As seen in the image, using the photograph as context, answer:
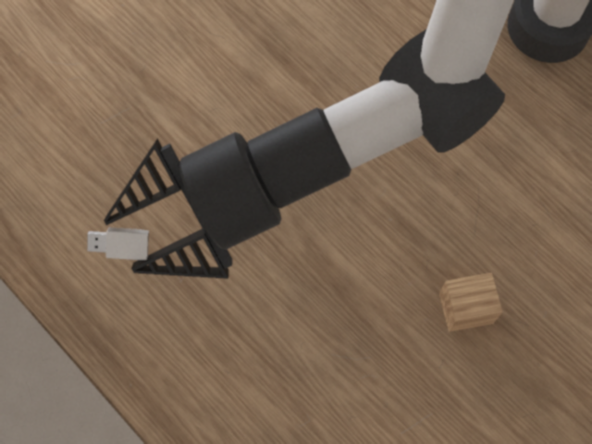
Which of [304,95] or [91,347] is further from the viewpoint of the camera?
[304,95]

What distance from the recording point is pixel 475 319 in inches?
26.68

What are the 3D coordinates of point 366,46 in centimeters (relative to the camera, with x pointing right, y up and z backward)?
(5.9, 14.6, -78.5)

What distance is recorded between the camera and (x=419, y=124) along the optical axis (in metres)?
0.562

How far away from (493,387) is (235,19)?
0.365m

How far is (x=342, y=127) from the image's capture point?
56.1 centimetres

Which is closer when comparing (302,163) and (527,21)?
(302,163)

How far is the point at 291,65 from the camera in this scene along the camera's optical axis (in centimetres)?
77.8

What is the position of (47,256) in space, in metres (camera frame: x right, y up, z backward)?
(-0.189, -0.026, -0.717)

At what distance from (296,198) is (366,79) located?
230 mm

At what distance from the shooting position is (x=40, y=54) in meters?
0.779

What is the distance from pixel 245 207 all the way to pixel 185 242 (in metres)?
0.055

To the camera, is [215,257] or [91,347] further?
[91,347]

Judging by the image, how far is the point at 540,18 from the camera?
0.753 meters

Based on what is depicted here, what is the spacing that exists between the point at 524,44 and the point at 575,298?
212 mm

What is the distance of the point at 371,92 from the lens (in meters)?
0.566

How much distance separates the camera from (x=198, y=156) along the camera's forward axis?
570 millimetres

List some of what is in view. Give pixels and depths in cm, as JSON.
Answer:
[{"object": "USB stick", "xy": [120, 243], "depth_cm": 59.1}]
